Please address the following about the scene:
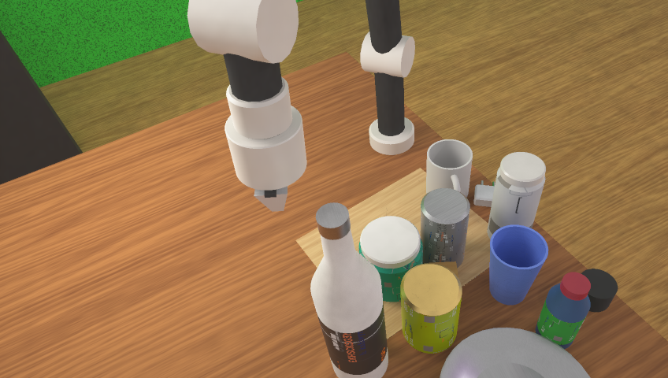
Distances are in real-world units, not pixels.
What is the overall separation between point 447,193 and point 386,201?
0.180 metres

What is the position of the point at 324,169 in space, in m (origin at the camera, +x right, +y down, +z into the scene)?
(-0.019, -0.037, 0.912)

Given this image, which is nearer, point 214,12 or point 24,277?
point 214,12

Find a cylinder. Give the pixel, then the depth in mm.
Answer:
(600, 289), 639 mm

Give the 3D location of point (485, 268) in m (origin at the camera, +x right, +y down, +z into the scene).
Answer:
(0.227, 0.120, 0.719)

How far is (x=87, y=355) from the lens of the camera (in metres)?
0.704

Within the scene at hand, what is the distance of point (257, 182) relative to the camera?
1.687 ft

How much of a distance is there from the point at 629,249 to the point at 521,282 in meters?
1.054

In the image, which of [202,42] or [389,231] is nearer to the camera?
[202,42]

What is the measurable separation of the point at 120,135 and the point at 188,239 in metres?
1.542

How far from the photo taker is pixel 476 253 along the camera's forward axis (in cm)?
74.0

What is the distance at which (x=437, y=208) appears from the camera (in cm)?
65.3

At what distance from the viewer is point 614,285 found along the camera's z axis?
640mm

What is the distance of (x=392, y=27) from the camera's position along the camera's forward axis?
738 millimetres

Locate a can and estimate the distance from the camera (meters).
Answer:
(444, 225), 0.640 meters

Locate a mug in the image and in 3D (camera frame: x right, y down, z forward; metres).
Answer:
(449, 159), at (0.198, -0.051, 0.826)

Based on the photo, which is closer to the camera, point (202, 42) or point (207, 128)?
point (202, 42)

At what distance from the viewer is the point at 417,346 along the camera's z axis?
0.635 metres

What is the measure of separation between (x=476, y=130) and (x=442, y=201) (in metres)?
1.329

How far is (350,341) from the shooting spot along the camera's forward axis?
1.731ft
